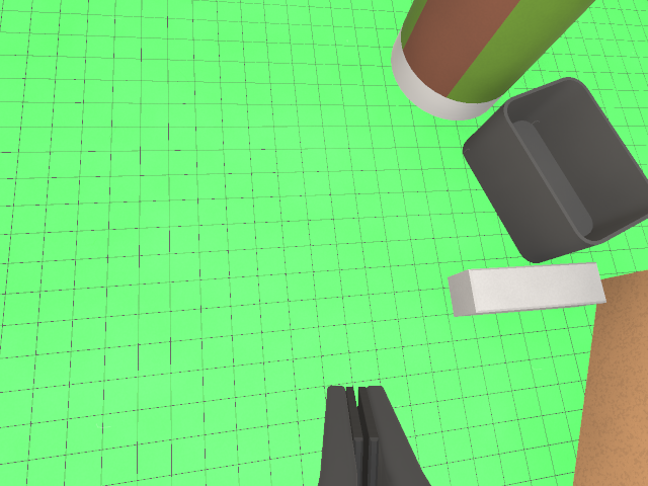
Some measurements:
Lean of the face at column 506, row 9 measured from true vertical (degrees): 0
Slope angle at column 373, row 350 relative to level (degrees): 0
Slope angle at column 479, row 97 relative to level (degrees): 90
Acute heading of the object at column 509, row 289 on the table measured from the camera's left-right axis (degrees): 5
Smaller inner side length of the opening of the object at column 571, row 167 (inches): 1.8
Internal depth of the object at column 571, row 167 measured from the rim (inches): 1.3
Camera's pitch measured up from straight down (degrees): 18
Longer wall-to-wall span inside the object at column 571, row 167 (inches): 2.7
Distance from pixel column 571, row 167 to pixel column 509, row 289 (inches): 3.3
